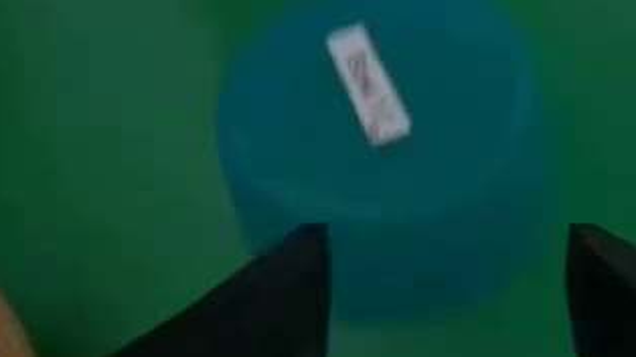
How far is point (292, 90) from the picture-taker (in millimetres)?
200

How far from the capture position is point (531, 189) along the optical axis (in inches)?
7.80

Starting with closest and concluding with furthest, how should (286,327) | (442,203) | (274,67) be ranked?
(286,327) → (442,203) → (274,67)

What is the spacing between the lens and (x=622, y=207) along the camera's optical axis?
20.2 cm

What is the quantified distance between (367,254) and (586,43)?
126 millimetres

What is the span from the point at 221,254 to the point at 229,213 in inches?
0.60

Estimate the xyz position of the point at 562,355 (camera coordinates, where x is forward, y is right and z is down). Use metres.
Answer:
(0.184, 0.069, 0.050)

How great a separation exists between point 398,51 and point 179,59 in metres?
0.117

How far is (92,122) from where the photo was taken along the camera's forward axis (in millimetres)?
274

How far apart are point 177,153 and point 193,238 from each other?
0.038 meters

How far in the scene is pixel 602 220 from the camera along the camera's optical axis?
0.661 ft

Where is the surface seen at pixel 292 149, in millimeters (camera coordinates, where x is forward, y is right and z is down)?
(188, -7, -8)

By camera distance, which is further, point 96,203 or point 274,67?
point 96,203

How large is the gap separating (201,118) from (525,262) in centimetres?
13.4

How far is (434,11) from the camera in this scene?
20.5cm

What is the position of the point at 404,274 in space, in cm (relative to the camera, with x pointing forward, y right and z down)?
(18.7, 2.5, 2.7)

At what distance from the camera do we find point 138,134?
26.4 centimetres

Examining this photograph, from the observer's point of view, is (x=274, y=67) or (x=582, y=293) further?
(x=274, y=67)

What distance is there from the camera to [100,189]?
0.255 m

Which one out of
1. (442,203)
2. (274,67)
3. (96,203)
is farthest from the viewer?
(96,203)

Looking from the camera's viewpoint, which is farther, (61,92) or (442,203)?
(61,92)

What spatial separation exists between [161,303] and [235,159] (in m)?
0.062

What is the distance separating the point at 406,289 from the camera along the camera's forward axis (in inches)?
7.54
